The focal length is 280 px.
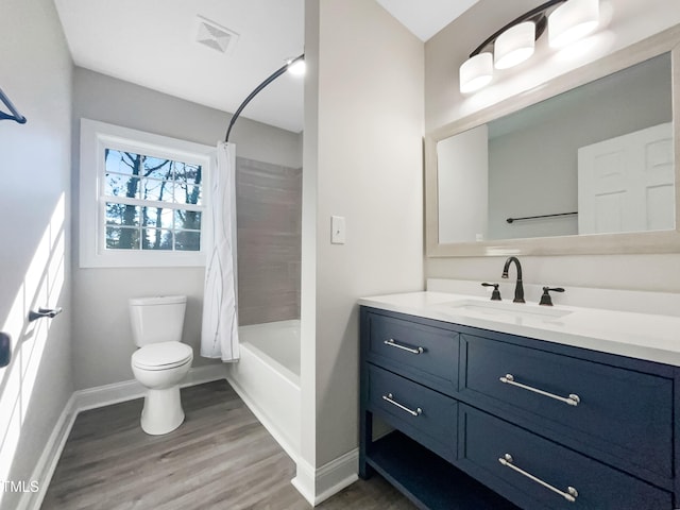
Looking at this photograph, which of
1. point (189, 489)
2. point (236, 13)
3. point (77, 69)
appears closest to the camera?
point (189, 489)

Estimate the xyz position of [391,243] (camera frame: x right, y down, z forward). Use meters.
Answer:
(0.29, -0.06, 1.57)

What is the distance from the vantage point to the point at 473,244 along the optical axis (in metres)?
1.55

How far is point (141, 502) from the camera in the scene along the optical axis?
125cm

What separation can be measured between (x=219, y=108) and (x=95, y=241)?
152 cm

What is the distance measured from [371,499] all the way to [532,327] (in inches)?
43.2

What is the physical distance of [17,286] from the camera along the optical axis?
41.6 inches

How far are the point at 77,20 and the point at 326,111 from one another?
1667 mm

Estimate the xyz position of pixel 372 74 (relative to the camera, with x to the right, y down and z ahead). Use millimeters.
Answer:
(171, -952, 1481)

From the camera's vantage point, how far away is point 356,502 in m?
1.26

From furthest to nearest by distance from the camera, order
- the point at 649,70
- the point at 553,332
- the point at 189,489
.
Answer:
the point at 189,489
the point at 649,70
the point at 553,332

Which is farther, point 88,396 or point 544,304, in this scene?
point 88,396

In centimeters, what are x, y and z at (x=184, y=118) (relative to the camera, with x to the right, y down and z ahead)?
(-135, -118, 243)

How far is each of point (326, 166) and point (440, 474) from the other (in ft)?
4.80

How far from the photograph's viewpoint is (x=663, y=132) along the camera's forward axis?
102 centimetres

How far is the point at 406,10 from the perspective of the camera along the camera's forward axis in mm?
1555

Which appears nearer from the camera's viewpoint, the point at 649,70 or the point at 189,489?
the point at 649,70

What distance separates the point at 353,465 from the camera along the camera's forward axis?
4.52ft

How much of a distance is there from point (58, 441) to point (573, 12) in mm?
3287

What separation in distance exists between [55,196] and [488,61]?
248 centimetres

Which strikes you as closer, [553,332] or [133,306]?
[553,332]

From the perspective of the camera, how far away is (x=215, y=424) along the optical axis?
185cm

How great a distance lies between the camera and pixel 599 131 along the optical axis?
1166 mm
